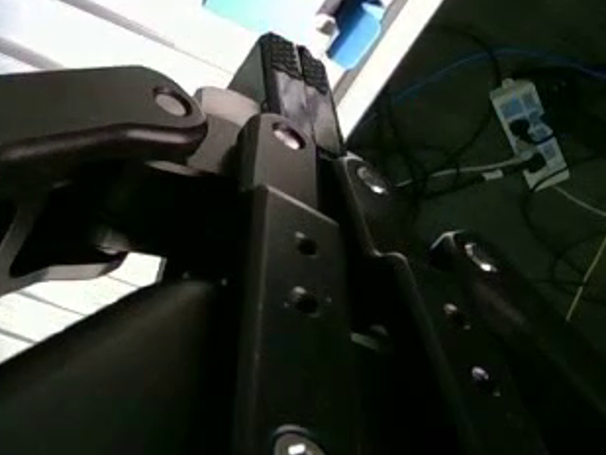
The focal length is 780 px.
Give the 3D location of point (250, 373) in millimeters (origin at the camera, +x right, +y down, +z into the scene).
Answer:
(-5, 13, 73)

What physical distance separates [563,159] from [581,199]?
116 millimetres

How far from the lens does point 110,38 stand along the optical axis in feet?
1.188

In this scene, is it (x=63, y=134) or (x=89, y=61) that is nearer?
(x=63, y=134)

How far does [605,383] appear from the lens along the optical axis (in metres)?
0.109

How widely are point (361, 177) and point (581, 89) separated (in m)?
1.333

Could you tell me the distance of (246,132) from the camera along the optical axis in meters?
0.122

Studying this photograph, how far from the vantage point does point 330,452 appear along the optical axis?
7.0 cm

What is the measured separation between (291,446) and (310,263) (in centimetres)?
2.9

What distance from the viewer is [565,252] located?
5.229 ft

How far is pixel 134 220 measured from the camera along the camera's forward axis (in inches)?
4.32

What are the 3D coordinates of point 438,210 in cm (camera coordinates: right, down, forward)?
(25.5, -3.5, 151.3)

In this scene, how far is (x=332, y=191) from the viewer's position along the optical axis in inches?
4.94

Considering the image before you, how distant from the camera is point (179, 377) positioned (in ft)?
0.257

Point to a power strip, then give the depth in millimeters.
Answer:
(520, 134), 1391 millimeters

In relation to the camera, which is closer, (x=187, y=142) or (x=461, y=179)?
(x=187, y=142)

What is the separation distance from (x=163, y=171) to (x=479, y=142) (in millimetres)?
1358

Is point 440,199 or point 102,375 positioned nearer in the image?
point 102,375
